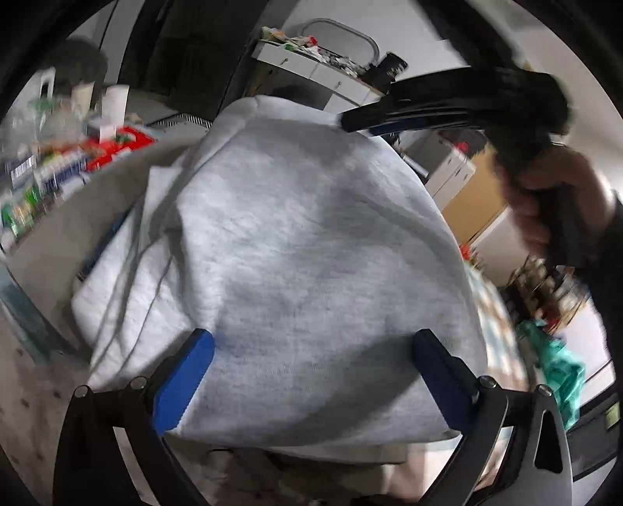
Estimate depth: point column 440, row 362.
A: 0.05 meters
B: 0.04 meters
C: 0.08 meters
-> C
Which of point column 483, row 145 and point column 458, row 96 is at the greater distance from the camera?
A: point column 458, row 96
B: point column 483, row 145
-> B
the depth at point column 474, row 146?
A: 0.70 meters
B: 1.28 meters
-> B
